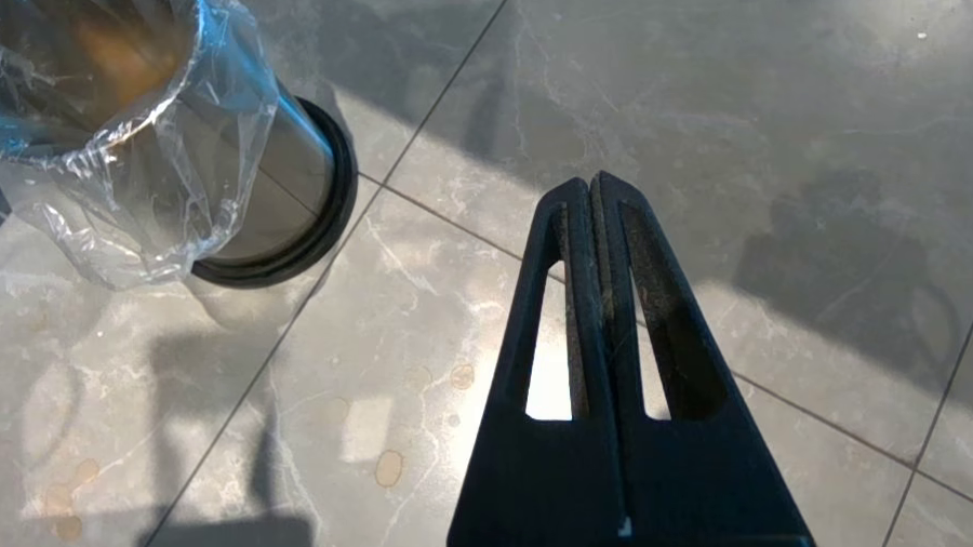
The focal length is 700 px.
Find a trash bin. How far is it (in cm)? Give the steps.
Location: (164, 161)
Endpoints: (11, 200), (249, 15)
Apparent span = sqrt((249 - 11)^2 + (200 - 15)^2) = 301 px
Actual span: about 21.9 cm
Distance = focal length * actual span / apparent span = 700 * 21.9 / 301 = 50.9 cm
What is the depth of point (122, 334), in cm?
73.9
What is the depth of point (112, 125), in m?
0.479
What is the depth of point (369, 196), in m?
0.763
